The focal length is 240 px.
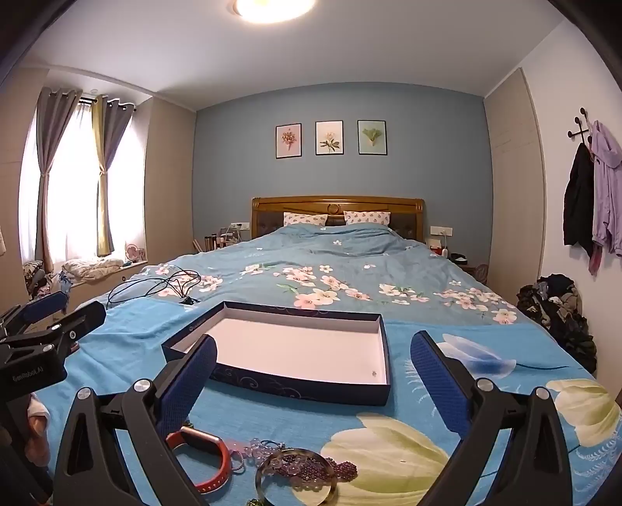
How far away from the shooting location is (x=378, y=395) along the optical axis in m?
0.221

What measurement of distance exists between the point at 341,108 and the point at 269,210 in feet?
4.580

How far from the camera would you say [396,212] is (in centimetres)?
218.1

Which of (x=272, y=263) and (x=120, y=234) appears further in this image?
(x=120, y=234)

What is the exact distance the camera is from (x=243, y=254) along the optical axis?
1423mm

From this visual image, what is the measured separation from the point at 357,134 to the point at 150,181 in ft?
7.539

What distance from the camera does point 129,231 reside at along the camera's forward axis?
6.944ft

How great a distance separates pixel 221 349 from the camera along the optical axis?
1.101 feet

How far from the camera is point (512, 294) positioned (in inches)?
63.82

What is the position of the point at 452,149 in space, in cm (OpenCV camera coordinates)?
(149.4, -127.4, 198.5)

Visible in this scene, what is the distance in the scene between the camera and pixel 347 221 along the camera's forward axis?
2.226 m

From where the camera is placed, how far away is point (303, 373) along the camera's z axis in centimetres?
29.0

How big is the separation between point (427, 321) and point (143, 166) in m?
2.789

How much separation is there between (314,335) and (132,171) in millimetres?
2844

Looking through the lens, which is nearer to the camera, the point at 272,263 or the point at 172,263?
the point at 272,263

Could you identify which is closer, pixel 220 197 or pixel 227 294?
pixel 227 294

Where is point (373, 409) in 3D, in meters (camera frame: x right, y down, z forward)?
(0.066, 0.151, 0.221)

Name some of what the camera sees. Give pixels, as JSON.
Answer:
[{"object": "clear bangle", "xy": [295, 477]}]
